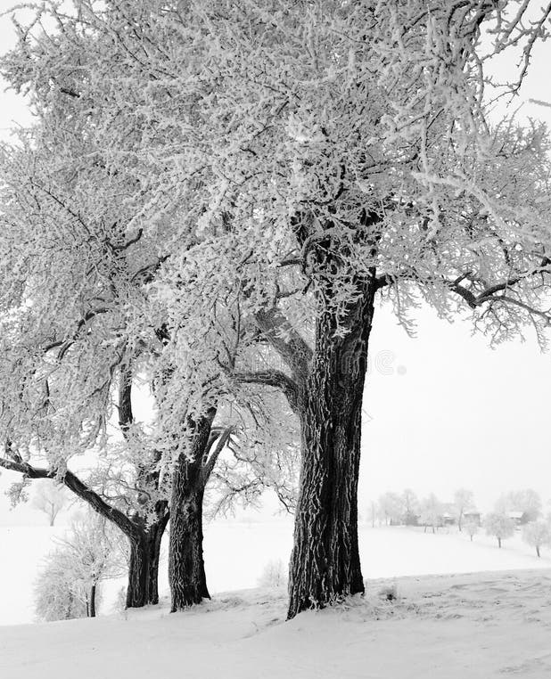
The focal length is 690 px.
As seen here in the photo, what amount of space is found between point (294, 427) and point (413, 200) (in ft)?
16.6

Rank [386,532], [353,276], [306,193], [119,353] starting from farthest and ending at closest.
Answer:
1. [386,532]
2. [119,353]
3. [353,276]
4. [306,193]

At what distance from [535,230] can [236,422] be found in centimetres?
555

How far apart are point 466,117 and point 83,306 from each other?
172 inches

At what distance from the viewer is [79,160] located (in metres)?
6.56

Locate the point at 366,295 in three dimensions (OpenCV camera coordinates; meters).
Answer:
(0.81, -0.39, 6.16)

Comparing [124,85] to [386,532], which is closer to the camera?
[124,85]

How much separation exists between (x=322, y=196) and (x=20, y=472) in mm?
6641

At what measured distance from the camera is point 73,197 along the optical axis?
6.36 meters

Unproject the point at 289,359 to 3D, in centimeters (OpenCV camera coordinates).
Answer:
(13, 19, 655)

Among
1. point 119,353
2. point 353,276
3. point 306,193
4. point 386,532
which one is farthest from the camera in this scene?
point 386,532

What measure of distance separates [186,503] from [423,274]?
4271mm

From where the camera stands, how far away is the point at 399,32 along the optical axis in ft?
12.0

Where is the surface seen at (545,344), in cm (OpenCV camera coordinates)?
(275, 5, 706)

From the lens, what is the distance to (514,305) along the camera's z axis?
7344 mm

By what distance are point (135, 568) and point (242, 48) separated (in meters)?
7.69

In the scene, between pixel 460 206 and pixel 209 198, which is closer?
pixel 209 198

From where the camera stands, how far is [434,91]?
3782mm

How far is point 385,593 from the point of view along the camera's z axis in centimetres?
614

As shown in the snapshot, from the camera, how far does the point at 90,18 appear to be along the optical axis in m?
5.44

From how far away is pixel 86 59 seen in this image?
6.22 meters

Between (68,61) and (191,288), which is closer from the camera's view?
(191,288)

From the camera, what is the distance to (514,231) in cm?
354
